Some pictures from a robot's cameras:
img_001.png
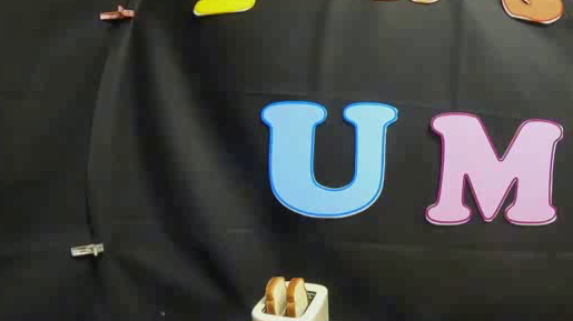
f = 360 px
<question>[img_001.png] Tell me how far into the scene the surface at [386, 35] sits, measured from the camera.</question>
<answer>around 32.6in</answer>
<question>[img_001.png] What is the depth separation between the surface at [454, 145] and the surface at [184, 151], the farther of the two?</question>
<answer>around 6.0in</answer>
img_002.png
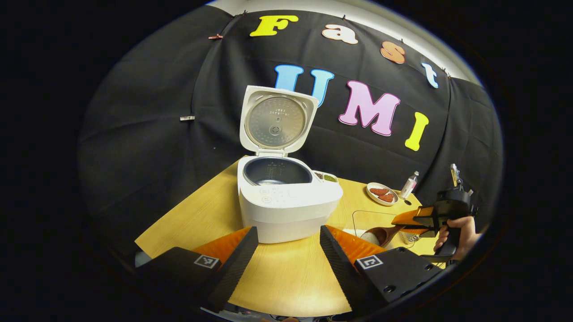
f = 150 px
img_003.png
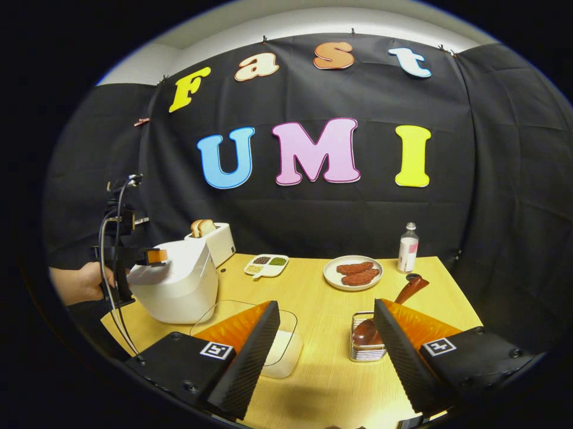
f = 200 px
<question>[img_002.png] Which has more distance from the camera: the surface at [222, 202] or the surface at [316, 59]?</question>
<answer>the surface at [316, 59]</answer>
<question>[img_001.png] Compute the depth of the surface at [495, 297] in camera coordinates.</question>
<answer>around 28.0in</answer>
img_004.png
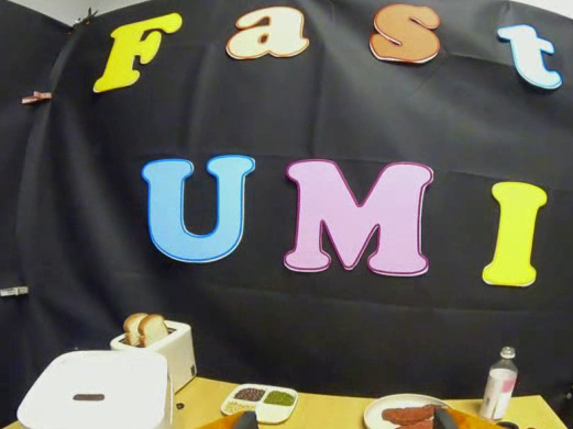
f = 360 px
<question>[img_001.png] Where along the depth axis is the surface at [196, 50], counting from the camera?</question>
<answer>around 37.4in</answer>
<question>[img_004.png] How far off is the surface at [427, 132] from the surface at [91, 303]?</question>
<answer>around 43.1in</answer>
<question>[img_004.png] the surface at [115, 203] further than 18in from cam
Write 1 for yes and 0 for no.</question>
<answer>1</answer>
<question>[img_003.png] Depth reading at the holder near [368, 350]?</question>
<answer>around 9.2in</answer>
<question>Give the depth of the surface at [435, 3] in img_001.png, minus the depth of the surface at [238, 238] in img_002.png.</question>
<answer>27.1in</answer>
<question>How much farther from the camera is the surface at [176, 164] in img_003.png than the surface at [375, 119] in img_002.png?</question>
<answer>7.7in</answer>
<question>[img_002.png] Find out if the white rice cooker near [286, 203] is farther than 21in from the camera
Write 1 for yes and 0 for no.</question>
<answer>0</answer>
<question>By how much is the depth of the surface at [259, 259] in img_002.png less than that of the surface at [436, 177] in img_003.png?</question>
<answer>14.8in</answer>
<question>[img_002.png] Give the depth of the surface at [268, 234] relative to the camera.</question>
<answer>around 11.0in</answer>
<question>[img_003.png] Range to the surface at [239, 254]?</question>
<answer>around 34.8in</answer>
